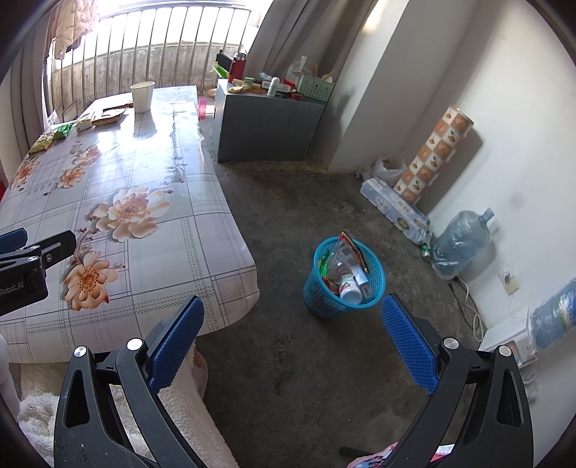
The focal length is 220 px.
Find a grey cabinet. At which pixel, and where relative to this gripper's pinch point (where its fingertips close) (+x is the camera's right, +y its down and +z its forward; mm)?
(268, 124), offset (-141, -630, 913)

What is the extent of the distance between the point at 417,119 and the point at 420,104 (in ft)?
0.426

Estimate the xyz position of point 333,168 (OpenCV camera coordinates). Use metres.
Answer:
(0.250, -0.452, 1.377)

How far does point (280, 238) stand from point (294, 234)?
70 mm

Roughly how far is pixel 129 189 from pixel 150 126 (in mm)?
249

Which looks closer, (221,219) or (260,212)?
(221,219)

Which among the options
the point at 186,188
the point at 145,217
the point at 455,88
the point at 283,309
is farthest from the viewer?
the point at 455,88

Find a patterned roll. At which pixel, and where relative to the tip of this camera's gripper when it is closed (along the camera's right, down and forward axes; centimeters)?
(433, 153), offset (80.2, -52.7, 89.7)

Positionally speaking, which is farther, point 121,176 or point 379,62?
point 379,62

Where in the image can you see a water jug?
(461, 242)

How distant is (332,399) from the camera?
572 mm

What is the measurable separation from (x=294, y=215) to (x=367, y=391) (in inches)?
32.07

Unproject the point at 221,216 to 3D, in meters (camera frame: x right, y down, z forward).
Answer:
(-0.103, -0.030, 0.300)

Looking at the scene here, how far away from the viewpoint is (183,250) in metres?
0.247

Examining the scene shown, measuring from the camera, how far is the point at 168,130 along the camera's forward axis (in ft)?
1.329

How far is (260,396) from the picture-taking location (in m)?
0.529

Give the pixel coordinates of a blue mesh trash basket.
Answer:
[344, 277]

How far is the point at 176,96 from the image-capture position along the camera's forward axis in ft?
2.113

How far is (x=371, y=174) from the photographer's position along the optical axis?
4.635 feet

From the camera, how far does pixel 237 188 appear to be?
1031mm

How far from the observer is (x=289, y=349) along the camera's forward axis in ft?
2.141
